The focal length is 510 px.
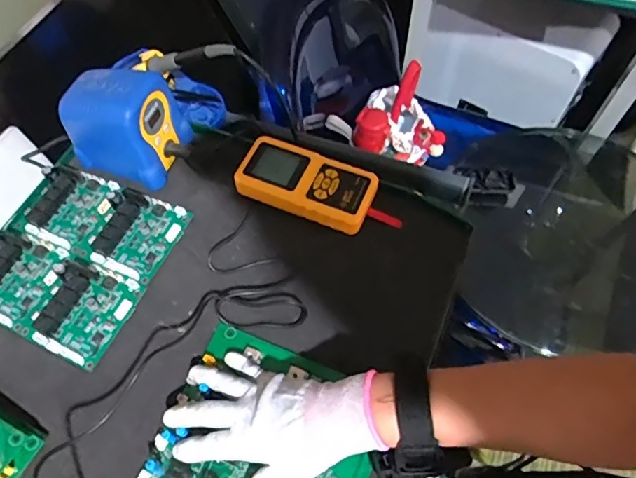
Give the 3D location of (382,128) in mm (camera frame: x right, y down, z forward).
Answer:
(114, -197, 907)

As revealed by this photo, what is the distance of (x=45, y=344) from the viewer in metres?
0.468

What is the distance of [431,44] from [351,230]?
83.4cm

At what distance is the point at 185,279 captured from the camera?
507 millimetres

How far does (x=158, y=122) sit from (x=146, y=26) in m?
0.815

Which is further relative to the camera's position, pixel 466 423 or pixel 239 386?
pixel 239 386

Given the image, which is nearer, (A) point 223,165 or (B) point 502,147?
(A) point 223,165

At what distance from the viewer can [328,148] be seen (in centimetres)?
62.3

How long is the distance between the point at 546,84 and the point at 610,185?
0.454 meters

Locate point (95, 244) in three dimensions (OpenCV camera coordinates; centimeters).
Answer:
(-23.3, 0.6, 51.4)

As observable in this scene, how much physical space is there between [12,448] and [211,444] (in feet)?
0.561

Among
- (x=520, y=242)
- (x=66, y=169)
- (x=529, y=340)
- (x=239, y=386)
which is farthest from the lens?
(x=520, y=242)

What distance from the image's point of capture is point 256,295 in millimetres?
493

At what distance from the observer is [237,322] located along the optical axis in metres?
0.480

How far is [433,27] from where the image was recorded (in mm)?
1145

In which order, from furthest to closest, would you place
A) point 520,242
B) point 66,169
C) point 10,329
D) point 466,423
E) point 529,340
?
point 520,242, point 529,340, point 66,169, point 10,329, point 466,423

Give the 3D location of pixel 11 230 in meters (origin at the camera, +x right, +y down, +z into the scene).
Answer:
(-0.330, -0.009, 0.522)

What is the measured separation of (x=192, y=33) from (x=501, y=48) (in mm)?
698

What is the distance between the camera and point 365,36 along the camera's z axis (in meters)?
0.962

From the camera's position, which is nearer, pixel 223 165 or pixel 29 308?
pixel 29 308

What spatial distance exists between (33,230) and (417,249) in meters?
0.408

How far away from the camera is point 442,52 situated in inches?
47.27

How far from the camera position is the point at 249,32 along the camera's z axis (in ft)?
3.168
